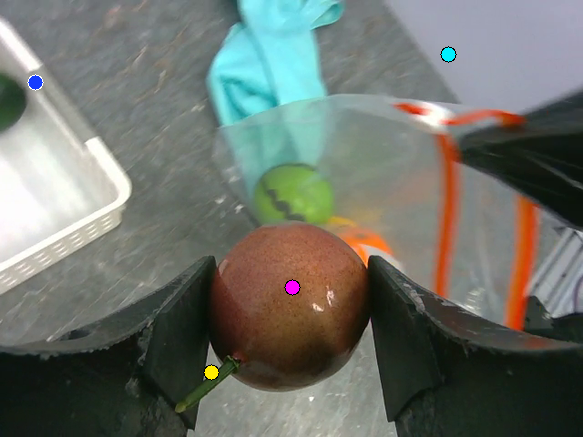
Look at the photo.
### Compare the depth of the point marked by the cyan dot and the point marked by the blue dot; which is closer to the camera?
The point marked by the blue dot

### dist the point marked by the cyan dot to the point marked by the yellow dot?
Roughly 68.3 cm

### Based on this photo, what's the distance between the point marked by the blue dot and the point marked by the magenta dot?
Roughly 33.4 cm

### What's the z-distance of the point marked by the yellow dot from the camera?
Roughly 35.0 cm

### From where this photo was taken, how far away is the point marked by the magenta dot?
Roughly 11.3 cm

